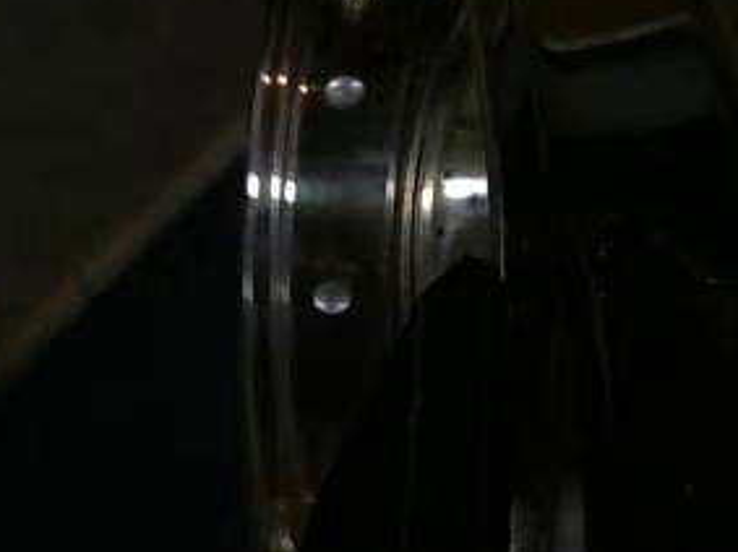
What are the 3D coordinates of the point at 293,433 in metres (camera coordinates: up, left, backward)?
(-0.033, 0.016, -0.232)

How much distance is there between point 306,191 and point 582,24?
0.124 metres

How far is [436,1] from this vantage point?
0.641ft

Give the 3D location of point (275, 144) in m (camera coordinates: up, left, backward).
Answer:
(0.029, 0.020, -0.224)

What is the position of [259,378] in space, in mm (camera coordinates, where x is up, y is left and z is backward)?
(-22, 23, -234)

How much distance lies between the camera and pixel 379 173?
222mm

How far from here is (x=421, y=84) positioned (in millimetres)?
209

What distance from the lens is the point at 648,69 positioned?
0.106m

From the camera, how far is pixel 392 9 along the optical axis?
204 millimetres

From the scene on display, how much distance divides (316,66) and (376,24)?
0.68 inches

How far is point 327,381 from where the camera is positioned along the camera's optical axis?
22.9 centimetres

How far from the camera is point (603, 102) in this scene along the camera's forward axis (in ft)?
0.337

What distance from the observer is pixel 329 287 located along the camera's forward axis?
227 mm

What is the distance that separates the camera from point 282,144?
0.223 meters
